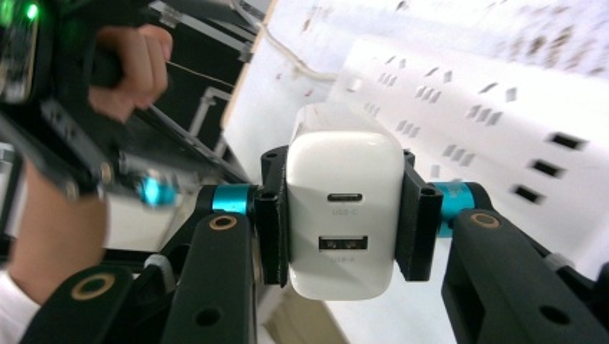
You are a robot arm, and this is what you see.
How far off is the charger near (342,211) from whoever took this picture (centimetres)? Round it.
9
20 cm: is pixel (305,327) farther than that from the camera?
yes
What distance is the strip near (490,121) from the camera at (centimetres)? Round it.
17
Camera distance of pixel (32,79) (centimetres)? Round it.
14
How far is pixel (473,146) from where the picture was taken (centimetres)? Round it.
17
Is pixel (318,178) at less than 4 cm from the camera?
no
